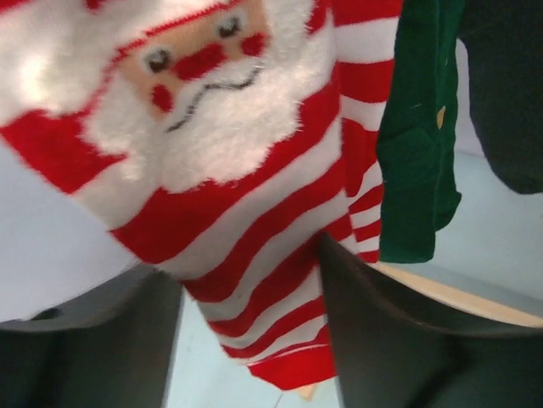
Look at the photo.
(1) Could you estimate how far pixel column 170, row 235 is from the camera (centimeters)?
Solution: Somewhere near 9.7 centimeters.
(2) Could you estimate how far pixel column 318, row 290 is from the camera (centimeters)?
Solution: Somewhere near 14.9 centimeters.
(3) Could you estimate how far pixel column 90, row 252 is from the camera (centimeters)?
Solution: Somewhere near 47.6 centimeters.
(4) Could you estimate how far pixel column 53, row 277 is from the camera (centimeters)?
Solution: Somewhere near 44.4 centimeters.
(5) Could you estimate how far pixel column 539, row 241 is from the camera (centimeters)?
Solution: Somewhere near 39.8 centimeters.
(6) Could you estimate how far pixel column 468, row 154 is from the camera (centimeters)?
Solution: Somewhere near 49.2 centimeters.
